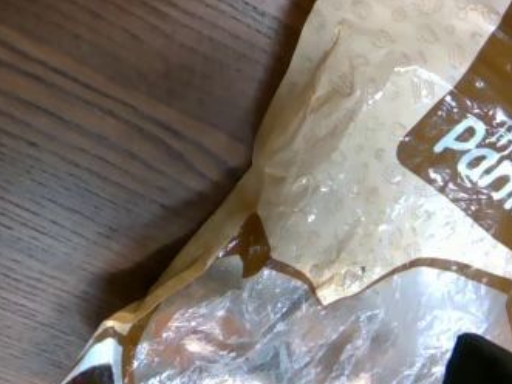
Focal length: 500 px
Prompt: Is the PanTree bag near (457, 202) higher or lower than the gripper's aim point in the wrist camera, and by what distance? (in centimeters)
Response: 0.2 up

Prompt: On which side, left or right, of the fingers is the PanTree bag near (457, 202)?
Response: right

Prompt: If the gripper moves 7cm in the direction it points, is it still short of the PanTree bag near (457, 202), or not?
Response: No

